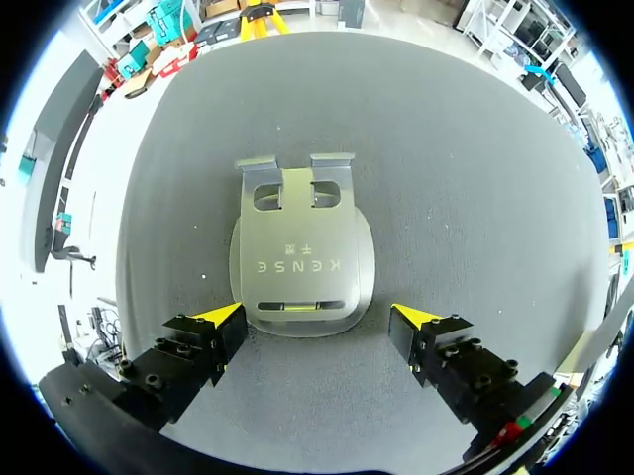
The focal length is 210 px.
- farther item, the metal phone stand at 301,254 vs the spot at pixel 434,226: The spot at pixel 434,226
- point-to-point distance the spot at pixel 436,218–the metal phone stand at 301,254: 0.089 meters
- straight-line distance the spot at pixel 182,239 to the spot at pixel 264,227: 0.066 meters
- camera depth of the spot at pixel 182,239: 0.117 meters
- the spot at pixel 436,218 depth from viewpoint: 0.120 meters
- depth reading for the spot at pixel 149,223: 0.119 meters
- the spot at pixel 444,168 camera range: 0.126 meters
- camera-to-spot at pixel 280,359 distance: 0.107 meters
